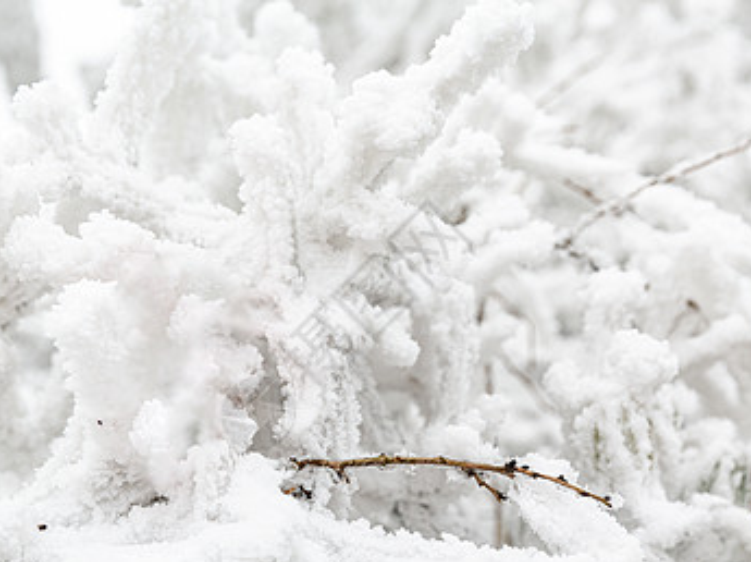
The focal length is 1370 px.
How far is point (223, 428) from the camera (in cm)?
47.4
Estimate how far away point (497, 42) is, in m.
0.479
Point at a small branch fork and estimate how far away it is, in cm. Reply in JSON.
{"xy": [440, 462], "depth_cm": 49.9}
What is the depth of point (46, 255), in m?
0.475
